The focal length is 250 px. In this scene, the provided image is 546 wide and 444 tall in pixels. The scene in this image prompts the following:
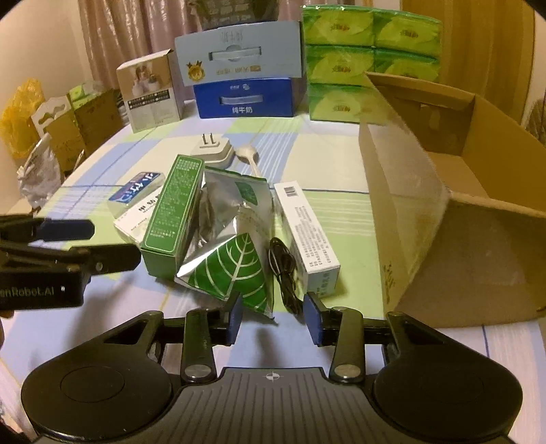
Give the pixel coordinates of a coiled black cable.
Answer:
(283, 270)

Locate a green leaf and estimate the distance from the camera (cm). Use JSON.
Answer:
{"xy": [229, 246], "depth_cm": 20.2}

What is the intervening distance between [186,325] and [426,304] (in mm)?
151

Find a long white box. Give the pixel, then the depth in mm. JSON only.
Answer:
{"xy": [307, 232], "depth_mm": 213}

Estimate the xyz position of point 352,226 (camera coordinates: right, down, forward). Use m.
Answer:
(0.086, -0.010, 0.267)

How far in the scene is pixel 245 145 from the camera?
0.388 meters

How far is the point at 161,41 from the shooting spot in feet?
3.694

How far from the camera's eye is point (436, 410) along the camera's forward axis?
0.037m

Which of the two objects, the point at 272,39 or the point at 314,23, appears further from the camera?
the point at 272,39

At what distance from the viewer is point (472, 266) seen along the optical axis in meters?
0.115

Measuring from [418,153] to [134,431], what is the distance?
16.9 cm

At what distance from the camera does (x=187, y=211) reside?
21.3cm

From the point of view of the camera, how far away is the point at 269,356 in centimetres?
17.7

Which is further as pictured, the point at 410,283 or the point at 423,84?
the point at 423,84

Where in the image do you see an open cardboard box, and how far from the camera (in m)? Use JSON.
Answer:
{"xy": [427, 205], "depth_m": 0.117}

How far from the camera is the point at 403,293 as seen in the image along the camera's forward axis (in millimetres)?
146

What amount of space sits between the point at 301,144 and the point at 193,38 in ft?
1.103

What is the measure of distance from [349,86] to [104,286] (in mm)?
504

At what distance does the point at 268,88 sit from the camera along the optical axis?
1.524 ft

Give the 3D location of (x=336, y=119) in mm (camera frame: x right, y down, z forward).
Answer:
(130, -236, 467)

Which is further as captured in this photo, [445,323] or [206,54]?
[206,54]
